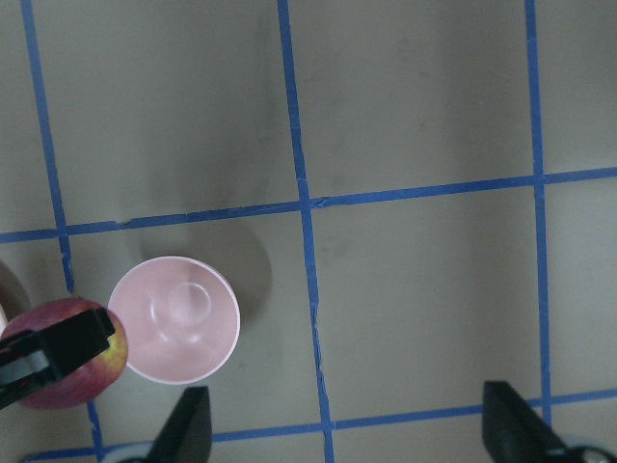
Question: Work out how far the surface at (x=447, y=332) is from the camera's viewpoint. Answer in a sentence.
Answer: The camera is separated from the surface at (x=447, y=332) by 18.4 in.

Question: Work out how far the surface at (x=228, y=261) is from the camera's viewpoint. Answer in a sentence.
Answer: The camera is separated from the surface at (x=228, y=261) by 17.9 in.

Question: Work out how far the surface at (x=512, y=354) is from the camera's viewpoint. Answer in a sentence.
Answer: The camera is separated from the surface at (x=512, y=354) by 18.6 in.

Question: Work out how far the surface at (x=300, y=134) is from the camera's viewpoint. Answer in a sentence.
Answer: The camera is separated from the surface at (x=300, y=134) by 17.3 in.

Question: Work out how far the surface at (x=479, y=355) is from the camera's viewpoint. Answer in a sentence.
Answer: The camera is separated from the surface at (x=479, y=355) by 18.5 in.

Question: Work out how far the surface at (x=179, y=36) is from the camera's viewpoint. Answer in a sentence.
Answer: The camera is separated from the surface at (x=179, y=36) by 16.8 in.

